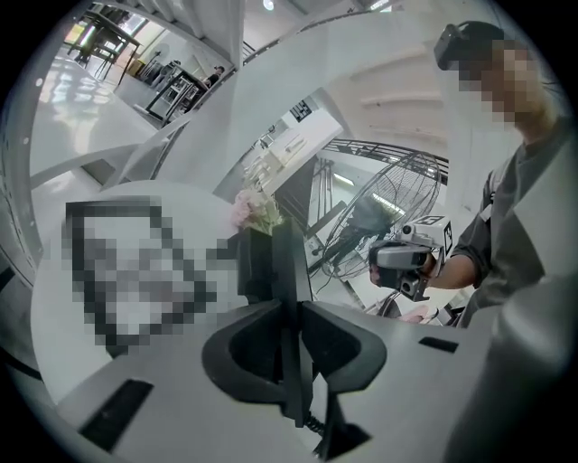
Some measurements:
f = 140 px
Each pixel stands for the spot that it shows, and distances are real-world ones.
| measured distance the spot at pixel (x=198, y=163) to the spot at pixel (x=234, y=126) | 17cm |
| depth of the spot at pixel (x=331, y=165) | 395cm |
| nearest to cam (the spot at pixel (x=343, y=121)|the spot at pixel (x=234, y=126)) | the spot at pixel (x=234, y=126) |
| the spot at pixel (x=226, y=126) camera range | 35cm |
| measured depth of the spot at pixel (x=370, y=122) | 359cm |
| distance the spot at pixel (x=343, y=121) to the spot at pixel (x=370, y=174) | 270cm |
